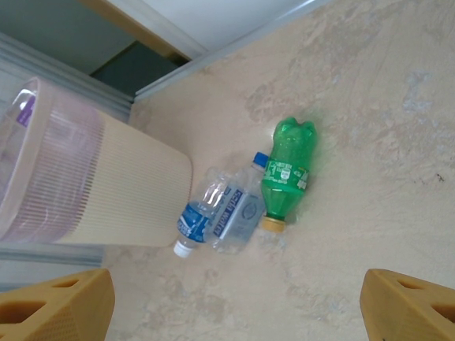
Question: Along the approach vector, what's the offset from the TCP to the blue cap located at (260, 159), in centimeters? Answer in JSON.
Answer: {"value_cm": 35.8}

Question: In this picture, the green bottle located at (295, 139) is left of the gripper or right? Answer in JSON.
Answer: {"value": "right"}

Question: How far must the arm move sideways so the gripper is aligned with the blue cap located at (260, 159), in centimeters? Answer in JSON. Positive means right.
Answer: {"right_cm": 3.4}

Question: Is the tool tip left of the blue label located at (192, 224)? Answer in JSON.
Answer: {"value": false}

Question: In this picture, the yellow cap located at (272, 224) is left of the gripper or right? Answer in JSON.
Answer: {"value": "right"}

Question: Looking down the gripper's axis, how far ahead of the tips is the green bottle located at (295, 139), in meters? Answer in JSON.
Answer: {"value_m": 0.332}

